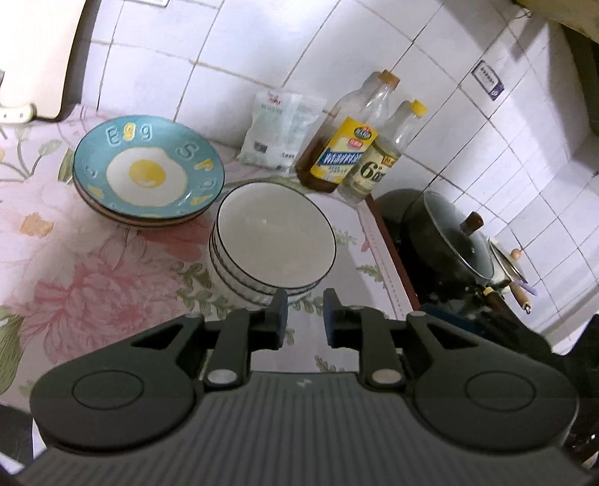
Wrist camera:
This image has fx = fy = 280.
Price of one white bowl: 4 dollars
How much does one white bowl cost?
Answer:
One white bowl costs 4 dollars.
What's the distance to pixel x=502, y=32 from the camera position? Tell me briefly.
Answer:
That's 34.5 centimetres.
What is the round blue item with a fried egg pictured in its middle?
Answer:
It is a plate, sitting at the top of a small stack.
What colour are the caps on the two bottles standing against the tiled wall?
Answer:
The bottle caps are yellow, one of them a more orange shade.
Depth-wise, pixel x=185, y=16 or pixel x=327, y=33: which comes first? Tell me briefly.
Answer:
The nearer one is pixel x=185, y=16.
Tell me how far into the scene the white bag at x=277, y=130 sits, measured from the camera. Tell me briefly.
Answer:
It's 44.8 centimetres away.
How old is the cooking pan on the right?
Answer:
I can't tell from the photo.
What is the depth value of pixel x=157, y=243? Tell me briefly.
Answer:
Roughly 30.1 centimetres.
